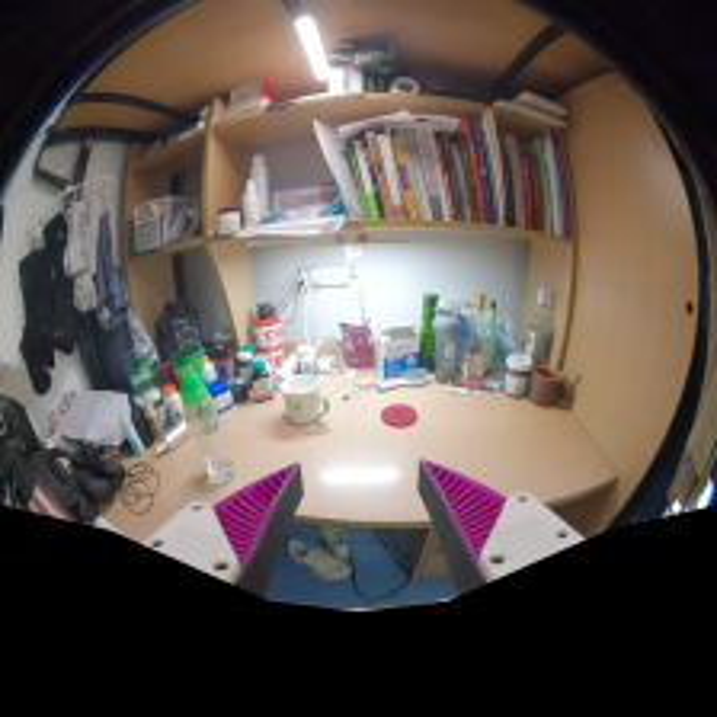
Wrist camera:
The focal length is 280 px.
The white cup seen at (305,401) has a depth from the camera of 63.2 cm.
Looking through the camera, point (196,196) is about 83.9 cm away.
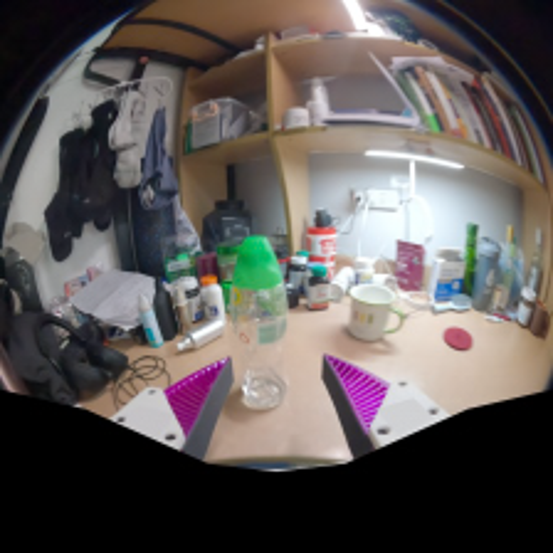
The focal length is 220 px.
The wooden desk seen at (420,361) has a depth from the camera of 31.3 cm.
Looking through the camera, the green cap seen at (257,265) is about 21.7 cm away.
